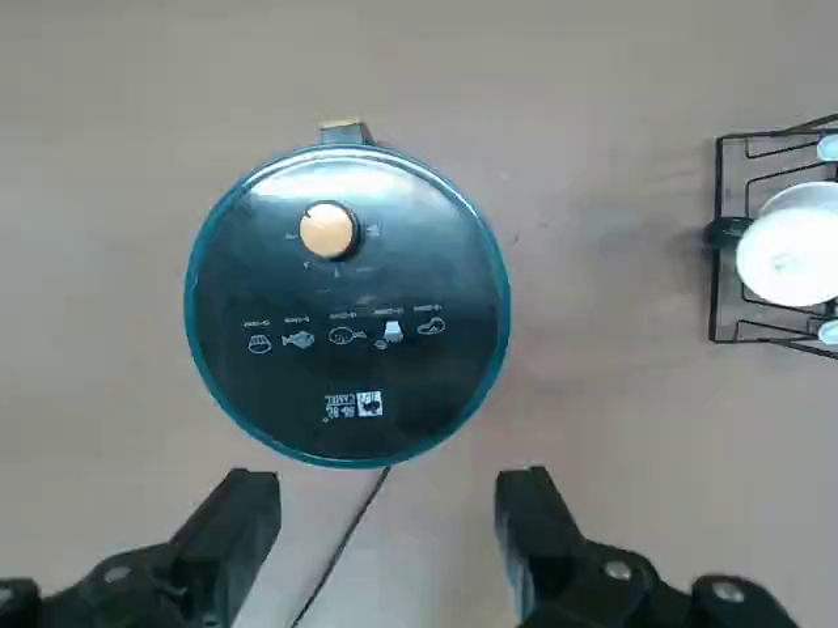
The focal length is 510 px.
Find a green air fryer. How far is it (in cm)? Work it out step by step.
Pixel: (347, 306)
Endpoints: (229, 190), (463, 423)
Size in pixels = √((463 − 229)² + (423 − 190)²) = 330 px
Physical size ≈ 20.8 cm
Depth = focal length × physical size ÷ size in pixels = 510 × 20.8 ÷ 330 = 32.1 cm
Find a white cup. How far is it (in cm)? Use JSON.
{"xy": [790, 251], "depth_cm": 42.8}
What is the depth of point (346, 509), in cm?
62.3
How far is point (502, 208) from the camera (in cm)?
56.2
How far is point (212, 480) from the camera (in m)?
0.62
